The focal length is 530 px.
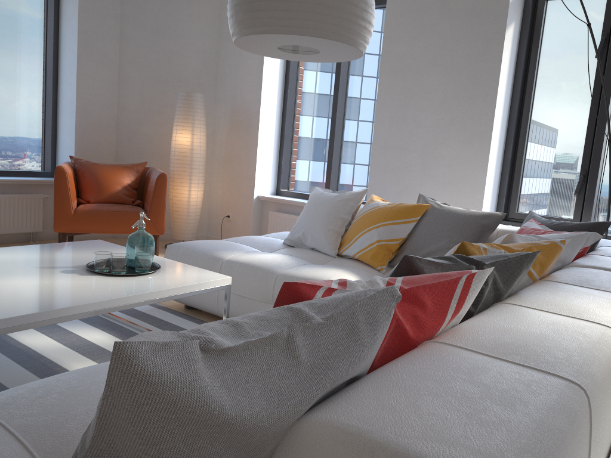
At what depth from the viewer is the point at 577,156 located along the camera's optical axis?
3981 millimetres

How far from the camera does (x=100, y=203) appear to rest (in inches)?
180

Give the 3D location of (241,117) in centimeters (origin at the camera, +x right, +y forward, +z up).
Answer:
(-65, 537, 114)

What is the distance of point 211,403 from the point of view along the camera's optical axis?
1.76 ft

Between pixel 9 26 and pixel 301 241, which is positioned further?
pixel 9 26

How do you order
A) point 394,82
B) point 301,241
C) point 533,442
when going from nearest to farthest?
point 533,442, point 301,241, point 394,82

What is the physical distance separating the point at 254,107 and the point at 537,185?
8.94ft

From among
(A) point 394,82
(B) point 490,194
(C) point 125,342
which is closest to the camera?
(C) point 125,342

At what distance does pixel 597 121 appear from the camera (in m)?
3.77

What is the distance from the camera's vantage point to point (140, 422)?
0.51 meters

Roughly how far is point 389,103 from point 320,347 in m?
3.91

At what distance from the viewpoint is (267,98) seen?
17.3ft

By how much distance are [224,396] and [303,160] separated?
5040mm

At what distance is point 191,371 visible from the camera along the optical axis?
0.53 meters

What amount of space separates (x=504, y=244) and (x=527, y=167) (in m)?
2.80

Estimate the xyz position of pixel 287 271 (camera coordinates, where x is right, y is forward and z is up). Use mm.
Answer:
(-98, 2843, -229)

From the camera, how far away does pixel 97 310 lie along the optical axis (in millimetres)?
1931

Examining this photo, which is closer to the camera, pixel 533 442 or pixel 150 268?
pixel 533 442

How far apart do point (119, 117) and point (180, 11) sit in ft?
4.13

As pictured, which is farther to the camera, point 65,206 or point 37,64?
point 37,64

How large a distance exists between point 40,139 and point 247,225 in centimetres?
227

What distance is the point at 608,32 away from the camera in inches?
148

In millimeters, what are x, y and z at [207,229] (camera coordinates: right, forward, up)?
(-1064, 5770, -10)
